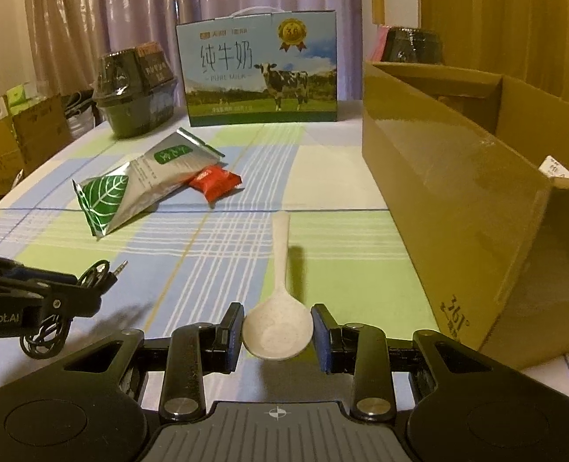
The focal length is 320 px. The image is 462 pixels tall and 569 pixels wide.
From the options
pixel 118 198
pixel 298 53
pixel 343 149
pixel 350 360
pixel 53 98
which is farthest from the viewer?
pixel 53 98

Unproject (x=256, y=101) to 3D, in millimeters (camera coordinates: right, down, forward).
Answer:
(-48, -227, 546)

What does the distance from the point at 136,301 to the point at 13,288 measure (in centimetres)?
12.9

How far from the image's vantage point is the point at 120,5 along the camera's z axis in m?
1.176

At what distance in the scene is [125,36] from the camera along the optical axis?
127.6cm

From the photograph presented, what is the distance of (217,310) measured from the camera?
225mm

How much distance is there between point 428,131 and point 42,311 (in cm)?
24.0

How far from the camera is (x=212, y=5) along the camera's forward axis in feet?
3.936

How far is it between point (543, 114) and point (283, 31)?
15.98 inches

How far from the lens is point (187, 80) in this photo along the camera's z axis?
1.738 ft

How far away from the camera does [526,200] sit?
0.101m

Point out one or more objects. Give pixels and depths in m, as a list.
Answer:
- pale spoon (278, 324): 0.137 m
- open cardboard box (475, 191): 0.141 m

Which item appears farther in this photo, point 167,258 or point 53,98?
point 53,98

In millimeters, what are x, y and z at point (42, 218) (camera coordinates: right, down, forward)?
(-322, -17, 352)

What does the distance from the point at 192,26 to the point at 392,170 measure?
1.406ft

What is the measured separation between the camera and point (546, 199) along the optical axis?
9.0cm

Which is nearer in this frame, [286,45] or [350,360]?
[350,360]

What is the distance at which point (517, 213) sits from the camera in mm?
108
